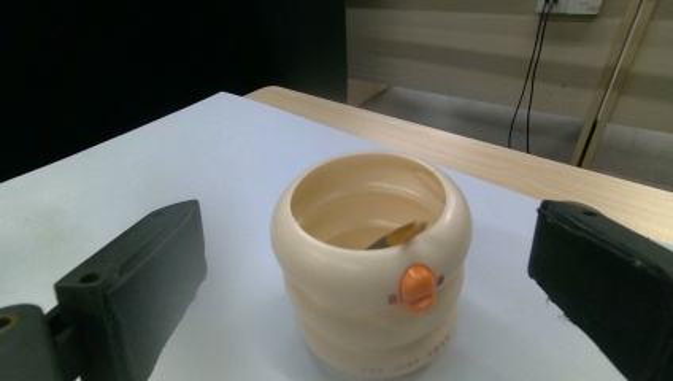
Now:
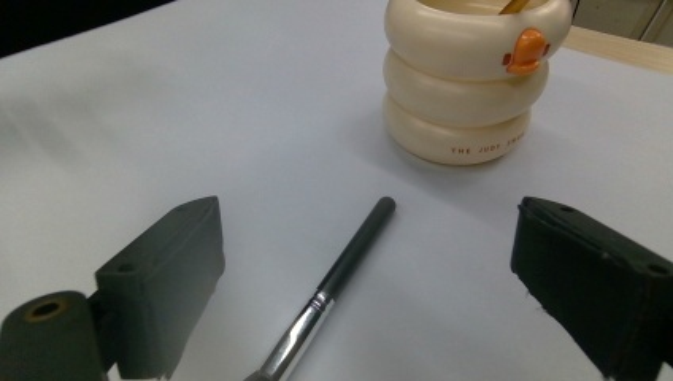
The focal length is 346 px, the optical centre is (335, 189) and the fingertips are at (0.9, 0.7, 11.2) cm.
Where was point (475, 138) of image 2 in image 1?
[387, 358]
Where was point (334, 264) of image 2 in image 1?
out of view
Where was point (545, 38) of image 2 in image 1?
[434, 274]
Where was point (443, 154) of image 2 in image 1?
[355, 372]
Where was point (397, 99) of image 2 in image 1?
[302, 317]
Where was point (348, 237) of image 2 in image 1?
out of view
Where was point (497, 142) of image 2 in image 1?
[414, 357]
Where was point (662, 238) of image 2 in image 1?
out of view
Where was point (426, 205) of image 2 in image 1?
out of view
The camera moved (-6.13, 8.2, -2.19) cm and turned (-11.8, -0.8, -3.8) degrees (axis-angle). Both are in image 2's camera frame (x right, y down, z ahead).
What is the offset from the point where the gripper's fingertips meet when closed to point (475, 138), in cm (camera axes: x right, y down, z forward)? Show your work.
Same point in image 1: (387, 358)
Lens distortion: small
With the camera's turn undone = (387, 358) rotated by (11.8, 0.8, 3.8) degrees = (380, 280)
Shift in y = 280 - 138 = 142 px
Pixels from centre = 280 - 189 = 91 px
Depth = (focal length × move down - pixels from centre × move ahead) / shift = (346 × 8.2 - 91 × (-2.19)) / 142 = (2837.2 - (-199.29)) / 142 = 3036.49 / 142 = 21.4 cm
Right of the camera = (x - centre x) × depth / focal length = (475 - 335) × 21.4 / 346 = 8.7 cm
Down from the camera = (y - centre y) × depth / focal length = (138 - 189) × 21.4 / 346 = -3.2 cm
From the fingertips = (right, down, depth) - fingertips = (8.7, -3.2, 21.4) - (0.9, 0.7, 11.2) = (7.8, -3.9, 10.2) cm
Would closing now pinch that exact spot? no
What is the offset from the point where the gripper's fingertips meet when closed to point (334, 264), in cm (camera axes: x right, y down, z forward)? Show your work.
Same point in image 1: out of view, so can't triangulate
Depth by eye ≈ 18.6 cm
Right of the camera = (x - centre x) × depth / focal length = (334 - 335) × 18.6 / 346 = -0.1 cm
Down from the camera = (y - centre y) × depth / focal length = (264 - 189) × 18.6 / 346 = 4.0 cm
From the fingertips = (right, down, depth) - fingertips = (-0.1, 4.0, 18.6) - (0.9, 0.7, 11.2) = (-1.0, 3.3, 7.4) cm
Would closing now pinch that exact spot? no
